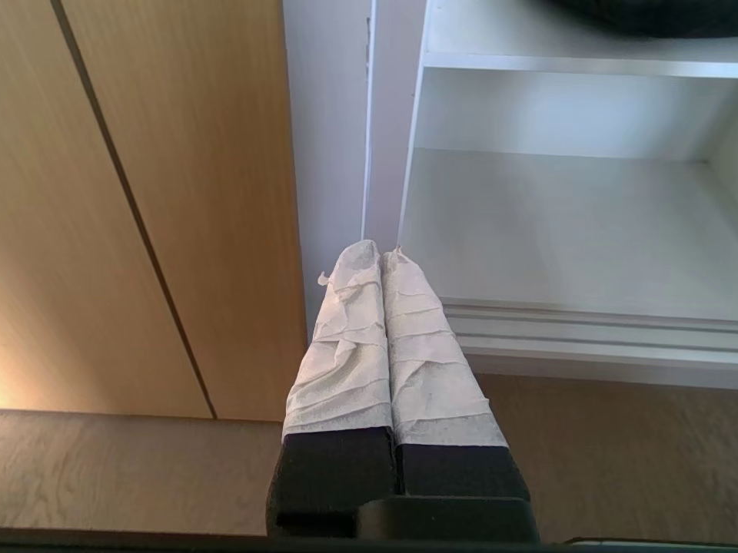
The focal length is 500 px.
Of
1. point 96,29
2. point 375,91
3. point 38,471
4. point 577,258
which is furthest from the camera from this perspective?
point 577,258

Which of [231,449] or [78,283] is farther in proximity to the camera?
[231,449]

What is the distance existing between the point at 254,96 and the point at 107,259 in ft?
0.88

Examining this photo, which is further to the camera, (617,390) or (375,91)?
(617,390)

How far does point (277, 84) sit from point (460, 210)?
77.6 centimetres

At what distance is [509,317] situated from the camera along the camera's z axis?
92.2 cm

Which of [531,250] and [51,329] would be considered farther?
[531,250]

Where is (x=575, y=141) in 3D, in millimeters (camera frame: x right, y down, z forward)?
(502, -329, 1253)

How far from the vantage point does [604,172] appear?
4.069 ft

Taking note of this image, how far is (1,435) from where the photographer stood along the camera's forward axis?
0.80 m

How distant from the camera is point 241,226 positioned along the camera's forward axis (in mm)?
495

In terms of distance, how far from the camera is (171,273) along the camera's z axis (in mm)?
544

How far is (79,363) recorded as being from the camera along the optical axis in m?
0.69

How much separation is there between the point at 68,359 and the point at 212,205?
0.39m

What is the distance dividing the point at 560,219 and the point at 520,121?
26.6cm

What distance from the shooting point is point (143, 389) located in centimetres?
74.1

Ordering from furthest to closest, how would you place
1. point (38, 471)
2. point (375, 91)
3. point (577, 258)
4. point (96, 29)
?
point (577, 258) > point (38, 471) > point (375, 91) > point (96, 29)

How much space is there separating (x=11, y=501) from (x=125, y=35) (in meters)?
0.75

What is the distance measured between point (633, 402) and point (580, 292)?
0.21 metres

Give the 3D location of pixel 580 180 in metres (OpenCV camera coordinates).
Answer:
(0.498, -0.228, 1.216)

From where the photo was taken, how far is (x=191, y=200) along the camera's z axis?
0.47 m

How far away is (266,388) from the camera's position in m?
0.74

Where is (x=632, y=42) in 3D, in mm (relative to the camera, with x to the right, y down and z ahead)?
(313, -279, 618)
